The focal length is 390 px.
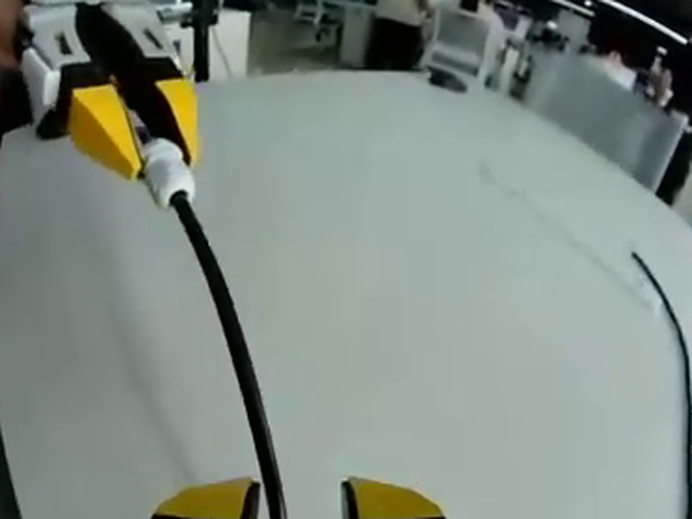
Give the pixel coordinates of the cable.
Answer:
[233, 333]

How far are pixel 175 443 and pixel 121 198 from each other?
25.5 cm

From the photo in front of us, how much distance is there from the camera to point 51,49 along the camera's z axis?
0.125 m

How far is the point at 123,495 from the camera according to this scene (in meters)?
0.146

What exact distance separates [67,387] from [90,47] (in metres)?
0.202

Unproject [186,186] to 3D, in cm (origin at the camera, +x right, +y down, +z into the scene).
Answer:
(-6.1, -2.9, 14.2)

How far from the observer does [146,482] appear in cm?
15.6

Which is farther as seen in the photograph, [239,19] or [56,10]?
[239,19]

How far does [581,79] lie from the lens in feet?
2.984

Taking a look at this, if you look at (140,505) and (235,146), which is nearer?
(140,505)

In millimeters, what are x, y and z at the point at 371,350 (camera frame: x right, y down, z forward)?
(17, 59, 253)

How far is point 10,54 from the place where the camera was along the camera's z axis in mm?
144

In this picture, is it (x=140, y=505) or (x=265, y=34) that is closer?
(x=140, y=505)

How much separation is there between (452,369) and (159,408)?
0.188m

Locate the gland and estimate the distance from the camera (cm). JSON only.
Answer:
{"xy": [166, 175], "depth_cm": 14.0}

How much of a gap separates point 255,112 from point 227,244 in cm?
31.6

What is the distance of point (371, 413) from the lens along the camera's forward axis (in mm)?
217

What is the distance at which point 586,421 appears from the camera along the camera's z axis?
23.7 centimetres

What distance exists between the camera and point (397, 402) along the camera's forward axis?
226 mm
